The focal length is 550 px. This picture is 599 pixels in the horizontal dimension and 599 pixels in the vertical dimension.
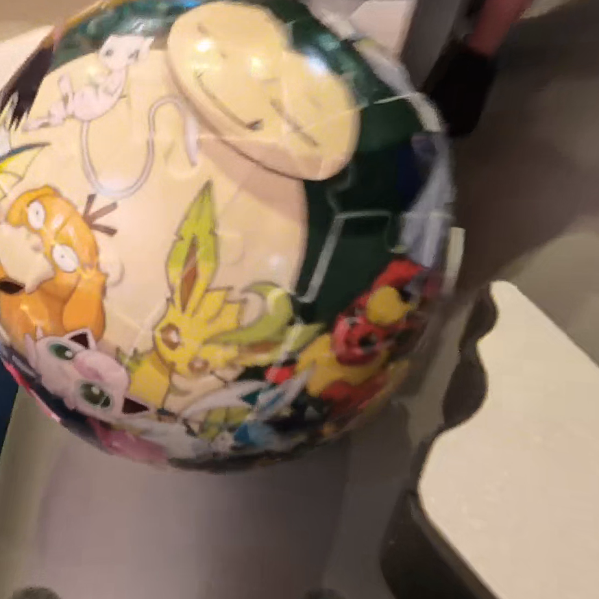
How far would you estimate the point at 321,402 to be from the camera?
107 mm

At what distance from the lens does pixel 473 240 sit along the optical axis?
0.23 m

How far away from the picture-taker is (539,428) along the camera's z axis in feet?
0.29

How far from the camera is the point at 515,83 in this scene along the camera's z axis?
0.26 meters

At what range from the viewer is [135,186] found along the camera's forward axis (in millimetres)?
88

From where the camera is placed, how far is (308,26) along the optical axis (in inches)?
4.12

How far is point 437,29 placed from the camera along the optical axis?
16.0cm

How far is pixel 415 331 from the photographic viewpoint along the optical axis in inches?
4.61

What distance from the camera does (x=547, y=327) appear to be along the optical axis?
4.40 inches
